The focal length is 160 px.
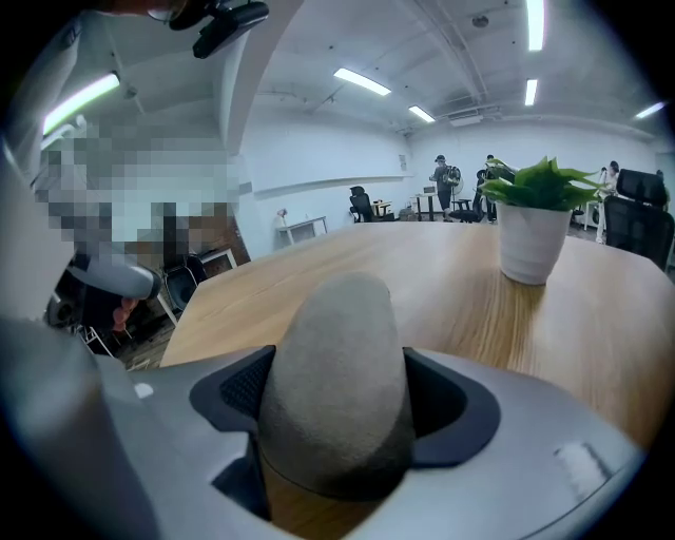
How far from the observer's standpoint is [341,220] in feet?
11.946

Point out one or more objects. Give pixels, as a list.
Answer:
- green plant [532, 239]
- case [334, 348]

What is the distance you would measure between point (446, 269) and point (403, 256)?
9.5 cm

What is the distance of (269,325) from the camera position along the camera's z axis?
20.1 centimetres

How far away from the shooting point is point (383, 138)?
3.752 meters

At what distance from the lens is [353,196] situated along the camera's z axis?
2685 mm

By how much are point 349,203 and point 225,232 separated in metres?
2.736

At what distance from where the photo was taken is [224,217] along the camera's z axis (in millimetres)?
2298

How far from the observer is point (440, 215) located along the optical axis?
167.16 inches

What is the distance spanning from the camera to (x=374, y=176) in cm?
388.0

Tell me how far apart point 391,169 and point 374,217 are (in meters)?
2.650

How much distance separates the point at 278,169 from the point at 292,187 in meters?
0.425

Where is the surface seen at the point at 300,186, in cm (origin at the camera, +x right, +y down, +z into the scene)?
(-72.5, -163.5, 290.9)

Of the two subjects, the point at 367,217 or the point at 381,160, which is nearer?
the point at 367,217

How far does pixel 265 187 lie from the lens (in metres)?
2.499

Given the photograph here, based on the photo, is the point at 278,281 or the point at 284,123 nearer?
the point at 278,281

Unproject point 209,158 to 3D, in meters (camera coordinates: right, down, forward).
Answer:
(-2.034, -1.760, 1.838)
